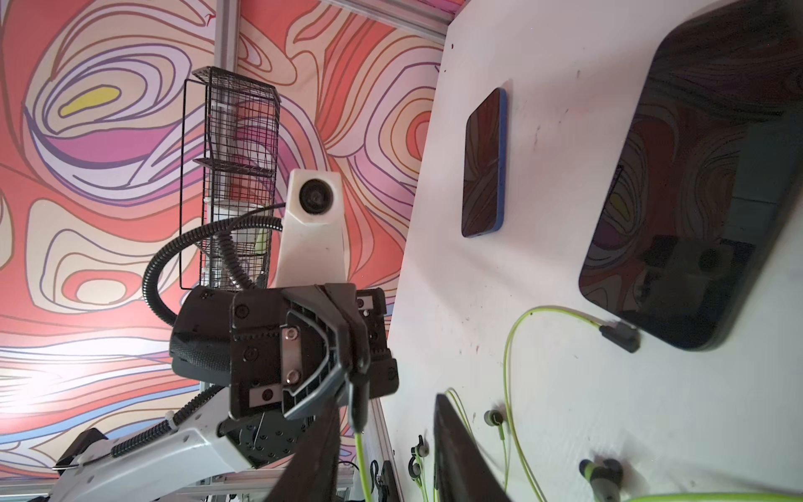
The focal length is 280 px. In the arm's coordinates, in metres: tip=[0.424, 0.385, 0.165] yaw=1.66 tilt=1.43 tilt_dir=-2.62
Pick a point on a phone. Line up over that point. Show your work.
Phone: at (486, 124)
Where the gripper would land: (694, 434)
Error right in the picture: about -0.030 m
Error up in the picture: about 0.289 m
Picture right, in the arm's axes = (cos(yaw), sin(yaw)) = (cos(1.66), sin(1.66)) = (-0.089, 0.996)
Picture up, in the arm's axes = (-sin(yaw), cos(yaw)) = (-0.996, -0.089)
Move = error right * picture right + error up * picture up = -0.030 * (-0.089, 0.996) + 0.289 * (-0.996, -0.089) = (-0.285, -0.056) m
Target = tip + move = (0.424, 0.385) + (-0.285, -0.056) = (0.139, 0.329) m
Distance to move = sqrt((-0.285)^2 + (-0.056)^2) = 0.290 m
Lined up before moving (within 0.02 m)? 0.290 >= 0.02, so no
